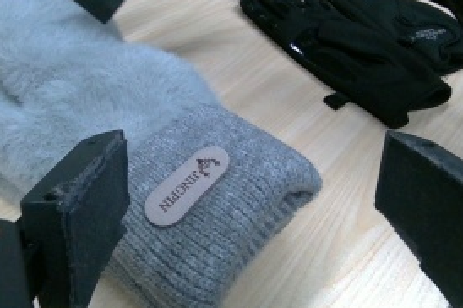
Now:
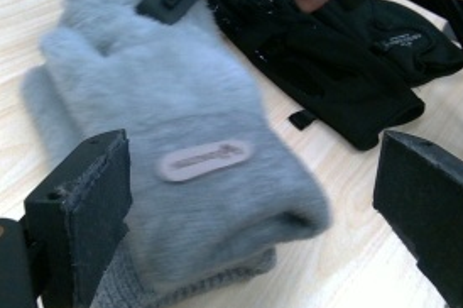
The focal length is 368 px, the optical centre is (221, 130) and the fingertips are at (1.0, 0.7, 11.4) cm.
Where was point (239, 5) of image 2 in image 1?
[274, 4]
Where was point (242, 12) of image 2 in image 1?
[277, 10]
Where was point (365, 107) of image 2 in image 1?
[394, 90]
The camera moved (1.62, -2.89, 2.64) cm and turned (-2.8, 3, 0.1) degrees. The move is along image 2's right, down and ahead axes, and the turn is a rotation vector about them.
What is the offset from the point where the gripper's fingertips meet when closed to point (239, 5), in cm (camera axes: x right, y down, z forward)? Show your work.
In image 1: (274, 4)
Lens distortion: small
With the camera's turn undone = (274, 4) rotated by (2.8, -3, -0.1) degrees = (255, -16)
Disparity in y = -16 − 5 = -21 px
Pixels from centre = -16 − 130 = -146 px
Depth = (focal length × move down − pixels from centre × move ahead) / disparity = (368 × (-2.89) − (-146) × 2.64) / (-21) = (-1063.52 − (-385.44)) / (-21) = -678.08 / (-21) = 32.3 cm
Right of the camera = (x − centre x) × depth / focal length = (239 − 221) × 32.3 / 368 = 1.6 cm
Down from the camera = (y − centre y) × depth / focal length = (5 − 130) × 32.3 / 368 = -11.0 cm
From the fingertips = (right, down, depth) − fingertips = (1.6, -11.0, 32.3) − (1.0, 0.7, 11.4) = (0.6, -11.7, 20.9) cm
Would the fingertips close on that exact spot? no
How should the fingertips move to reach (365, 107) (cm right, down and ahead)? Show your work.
In image 1: (394, 90)
Lens distortion: small
With the camera's turn undone = (394, 90) rotated by (2.8, -3, -0.1) degrees = (372, 73)
Disparity in y = 73 − 107 = -34 px
Pixels from centre = 73 − 130 = -57 px
Depth = (focal length × move down − pixels from centre × move ahead) / disparity = (368 × (-2.89) − (-57) × 2.64) / (-34) = (-1063.52 − (-150.48)) / (-34) = -913.04 / (-34) = 26.9 cm
Right of the camera = (x − centre x) × depth / focal length = (365 − 221) × 26.9 / 368 = 10.5 cm
Down from the camera = (y − centre y) × depth / focal length = (107 − 130) × 26.9 / 368 = -1.7 cm
From the fingertips = (right, down, depth) − fingertips = (10.5, -1.7, 26.9) − (1.0, 0.7, 11.4) = (9.5, -2.4, 15.5) cm
Would the fingertips close on that exact spot? no
